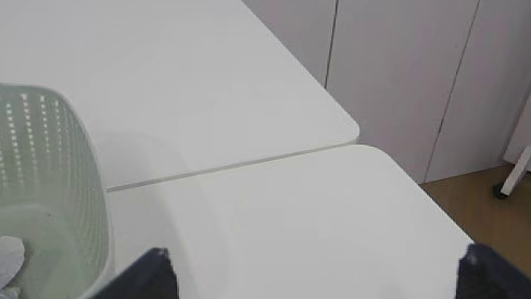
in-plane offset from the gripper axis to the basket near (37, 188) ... left by 20.1 cm, down by 11.7 cm
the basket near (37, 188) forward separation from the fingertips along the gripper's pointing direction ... 25.4 cm
